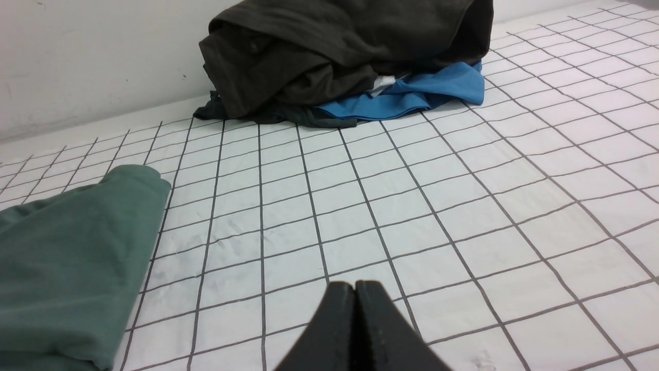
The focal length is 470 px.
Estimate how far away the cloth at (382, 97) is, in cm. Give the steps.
Actual size ≈ 19.6 cm
Edge pixels: (318, 108), (484, 81)
Size in the image = √((484 - 318)² + (108 - 81)²) = 168 px
Distance from the camera = focal length · actual size / size in the image = 470 · 19.6 / 168 = 54.8 cm
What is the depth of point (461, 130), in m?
0.478
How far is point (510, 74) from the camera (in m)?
0.570
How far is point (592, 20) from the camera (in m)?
0.665
